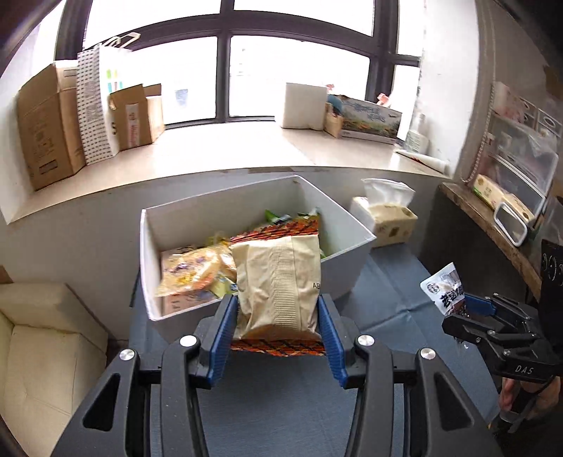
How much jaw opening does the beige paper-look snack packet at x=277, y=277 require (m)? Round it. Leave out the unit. 0.05
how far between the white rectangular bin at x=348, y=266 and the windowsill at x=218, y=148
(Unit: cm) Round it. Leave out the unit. 42
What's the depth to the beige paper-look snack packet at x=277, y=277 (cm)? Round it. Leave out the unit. 12
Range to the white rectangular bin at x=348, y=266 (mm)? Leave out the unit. 280
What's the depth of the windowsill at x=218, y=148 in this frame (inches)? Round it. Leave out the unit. 19
